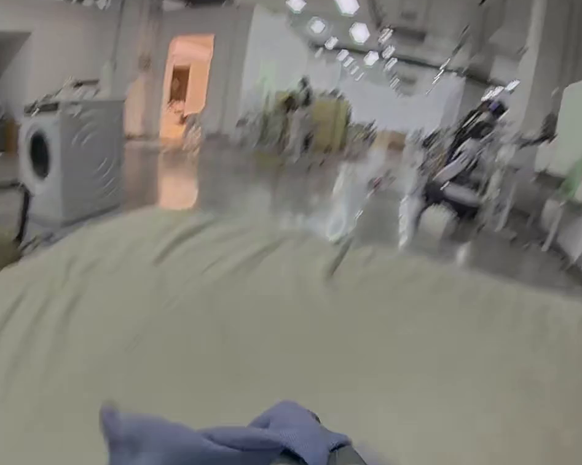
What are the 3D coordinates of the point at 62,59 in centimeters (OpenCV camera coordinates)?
(-436.4, -352.4, 542.6)

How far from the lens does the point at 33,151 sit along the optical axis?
2032mm

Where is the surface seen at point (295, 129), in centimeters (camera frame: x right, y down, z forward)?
(5.6, -180.7, 601.2)

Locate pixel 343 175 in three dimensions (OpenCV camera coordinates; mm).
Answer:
(787, -887, 5274)

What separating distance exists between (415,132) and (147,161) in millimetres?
5065

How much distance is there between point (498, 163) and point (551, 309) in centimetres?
371.1

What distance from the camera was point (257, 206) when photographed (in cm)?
326.4

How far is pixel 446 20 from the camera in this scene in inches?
242.85

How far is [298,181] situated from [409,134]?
3.562m

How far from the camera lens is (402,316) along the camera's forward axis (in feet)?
2.096

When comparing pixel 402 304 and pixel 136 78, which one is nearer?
pixel 402 304

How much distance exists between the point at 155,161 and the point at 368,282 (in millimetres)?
4857

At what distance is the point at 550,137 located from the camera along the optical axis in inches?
177.87

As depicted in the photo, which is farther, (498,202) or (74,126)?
(498,202)

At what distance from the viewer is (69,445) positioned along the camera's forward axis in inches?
11.20

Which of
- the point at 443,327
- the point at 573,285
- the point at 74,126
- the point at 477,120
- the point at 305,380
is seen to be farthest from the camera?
the point at 477,120

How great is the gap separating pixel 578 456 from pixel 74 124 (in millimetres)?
2655

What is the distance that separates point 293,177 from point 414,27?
481.5cm

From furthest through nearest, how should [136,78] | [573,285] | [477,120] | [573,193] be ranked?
[136,78] > [477,120] > [573,193] > [573,285]

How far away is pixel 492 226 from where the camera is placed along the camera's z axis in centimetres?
374.3

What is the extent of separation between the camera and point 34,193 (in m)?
2.106

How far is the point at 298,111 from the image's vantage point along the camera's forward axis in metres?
6.050

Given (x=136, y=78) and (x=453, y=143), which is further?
(x=136, y=78)
